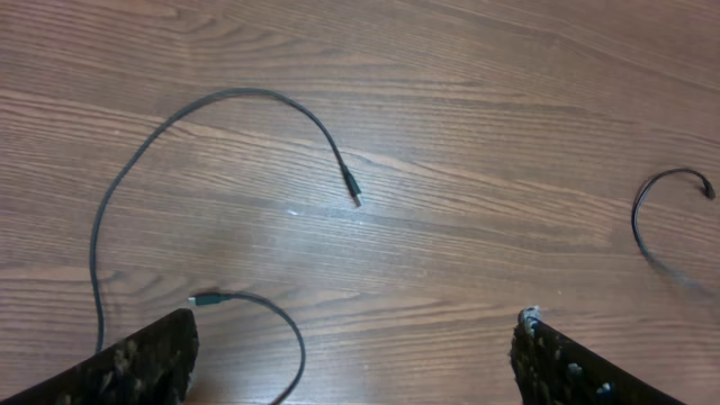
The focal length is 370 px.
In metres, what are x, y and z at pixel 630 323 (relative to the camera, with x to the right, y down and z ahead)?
(0.377, 0.169, 0.507)

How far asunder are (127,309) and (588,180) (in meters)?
0.588

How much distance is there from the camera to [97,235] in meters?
0.358

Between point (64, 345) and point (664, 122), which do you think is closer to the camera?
point (64, 345)

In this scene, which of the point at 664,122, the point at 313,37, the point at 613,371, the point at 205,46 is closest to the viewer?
the point at 613,371

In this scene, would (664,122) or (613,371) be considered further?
(664,122)

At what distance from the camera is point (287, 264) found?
1.314 feet

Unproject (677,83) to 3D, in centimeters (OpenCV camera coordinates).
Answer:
(49.8, -18.7, 56.9)

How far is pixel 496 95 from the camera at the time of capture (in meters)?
0.485

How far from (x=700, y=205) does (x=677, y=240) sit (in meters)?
0.073

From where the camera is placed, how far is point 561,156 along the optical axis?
50.2 centimetres

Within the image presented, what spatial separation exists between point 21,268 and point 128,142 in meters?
0.151

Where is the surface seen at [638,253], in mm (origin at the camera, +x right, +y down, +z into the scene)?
(398, 73, 520)

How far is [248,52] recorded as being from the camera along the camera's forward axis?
410 mm

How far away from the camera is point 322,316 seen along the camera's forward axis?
405 mm

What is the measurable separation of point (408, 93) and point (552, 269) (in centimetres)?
29.8

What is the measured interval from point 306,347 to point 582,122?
47.7 centimetres

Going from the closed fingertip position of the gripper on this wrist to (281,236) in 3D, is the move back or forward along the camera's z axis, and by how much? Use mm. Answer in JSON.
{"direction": "forward", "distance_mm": 307}

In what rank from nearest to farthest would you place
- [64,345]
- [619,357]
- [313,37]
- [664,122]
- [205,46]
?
[64,345] < [205,46] < [313,37] < [619,357] < [664,122]

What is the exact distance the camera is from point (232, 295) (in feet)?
1.255

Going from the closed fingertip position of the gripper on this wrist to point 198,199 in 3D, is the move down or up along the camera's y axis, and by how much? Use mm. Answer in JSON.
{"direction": "up", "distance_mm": 37}

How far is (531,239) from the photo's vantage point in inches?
18.84

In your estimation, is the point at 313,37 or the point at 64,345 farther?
the point at 313,37

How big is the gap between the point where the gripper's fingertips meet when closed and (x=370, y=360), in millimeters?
350

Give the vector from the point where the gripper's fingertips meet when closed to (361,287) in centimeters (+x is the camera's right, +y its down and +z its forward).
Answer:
(0.1, 6.3, 32.3)

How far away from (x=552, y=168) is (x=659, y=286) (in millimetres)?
242

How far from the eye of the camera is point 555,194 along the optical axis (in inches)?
19.45
